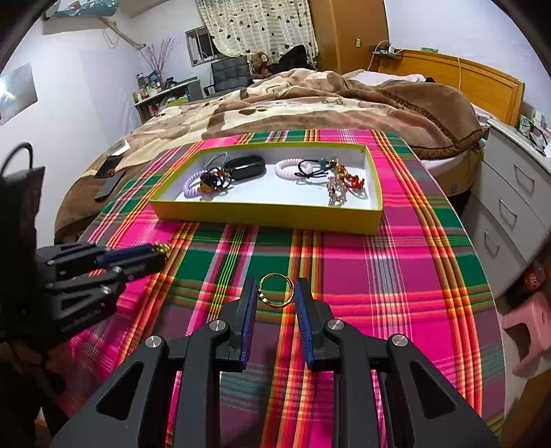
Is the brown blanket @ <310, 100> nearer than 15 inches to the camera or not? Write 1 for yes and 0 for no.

0

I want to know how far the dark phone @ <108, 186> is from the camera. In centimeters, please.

54.9 centimeters

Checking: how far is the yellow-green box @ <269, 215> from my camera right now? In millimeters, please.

212 millimeters

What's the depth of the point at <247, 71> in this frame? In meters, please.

1.938 meters

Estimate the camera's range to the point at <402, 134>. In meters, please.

0.506 meters

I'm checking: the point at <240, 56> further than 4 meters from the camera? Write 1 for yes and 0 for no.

0

